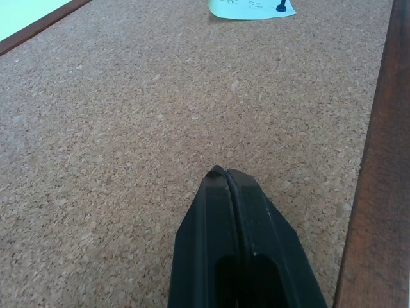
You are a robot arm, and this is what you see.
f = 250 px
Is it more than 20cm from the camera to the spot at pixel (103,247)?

No.

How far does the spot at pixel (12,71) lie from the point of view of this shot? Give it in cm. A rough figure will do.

I'd say 18cm.

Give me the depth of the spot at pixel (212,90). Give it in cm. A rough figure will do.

The spot at pixel (212,90) sits about 15cm away.

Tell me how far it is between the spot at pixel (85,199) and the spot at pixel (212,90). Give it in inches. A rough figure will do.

Estimated: 3in.

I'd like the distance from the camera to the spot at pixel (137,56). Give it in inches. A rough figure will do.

About 7in from the camera.

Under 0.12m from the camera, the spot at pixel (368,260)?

Yes.

